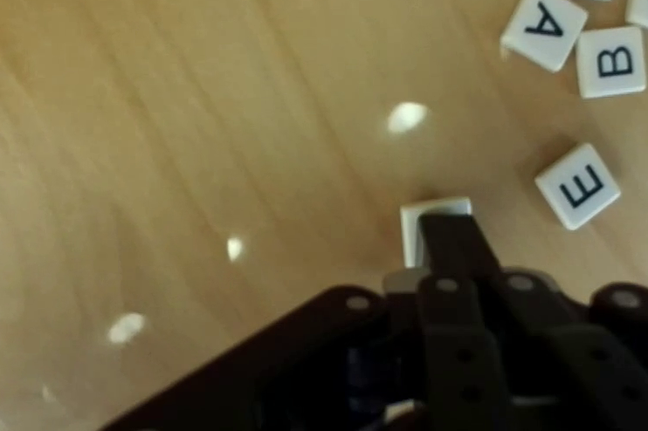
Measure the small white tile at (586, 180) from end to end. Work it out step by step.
True size ≈ 2.0 cm
Edges: (551, 206), (606, 167)
Size in pixels = √((606 − 551)² + (206 − 167)²) = 67 px
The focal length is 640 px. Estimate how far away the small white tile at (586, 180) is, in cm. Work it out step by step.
Depth = focal length × true size ÷ size in pixels = 640 × 2.0 ÷ 67 = 19.1 cm
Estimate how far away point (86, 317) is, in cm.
16.7
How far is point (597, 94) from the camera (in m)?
0.181
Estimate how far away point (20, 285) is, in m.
0.164
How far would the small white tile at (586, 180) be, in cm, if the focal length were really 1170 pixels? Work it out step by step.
Depth = focal length × true size ÷ size in pixels = 1170 × 2.0 ÷ 67 = 34.9 cm
